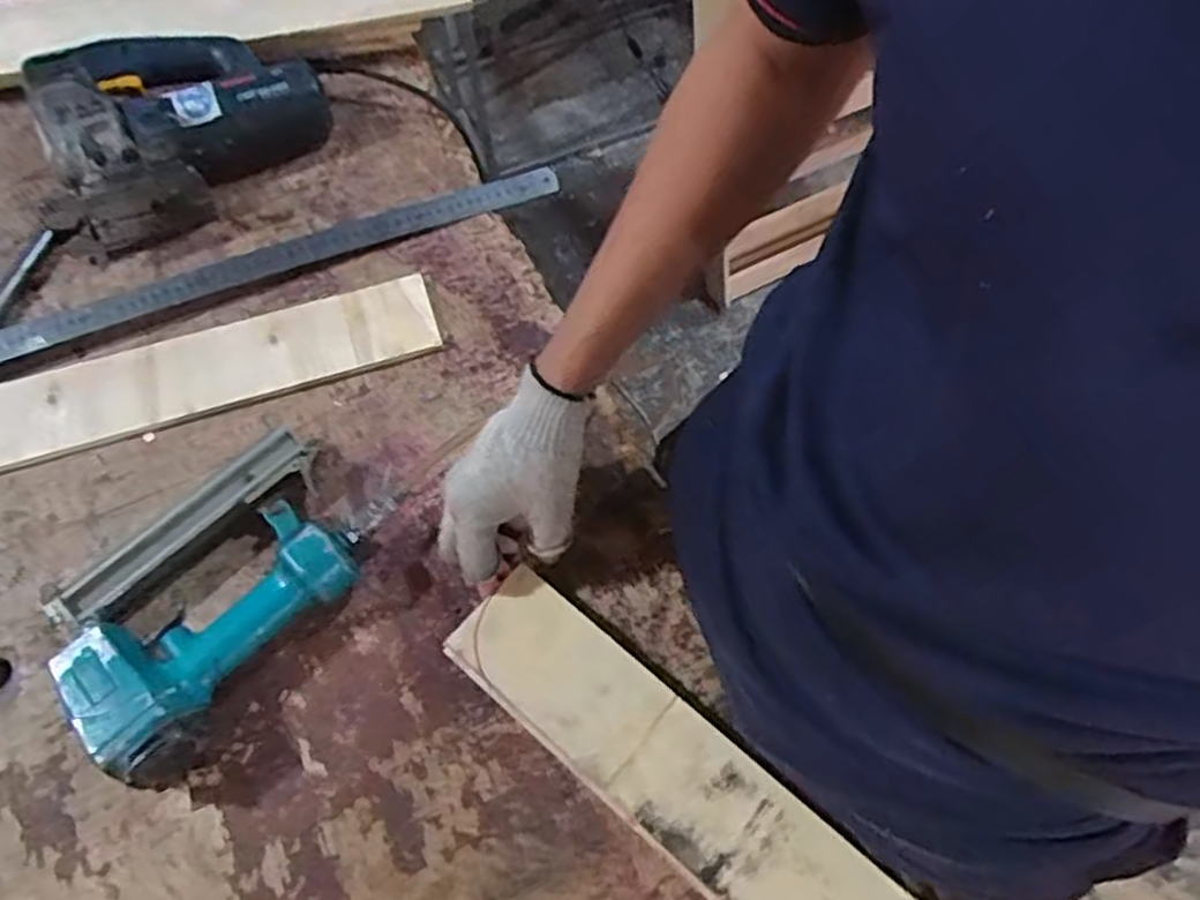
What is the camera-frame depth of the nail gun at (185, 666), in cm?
58.6
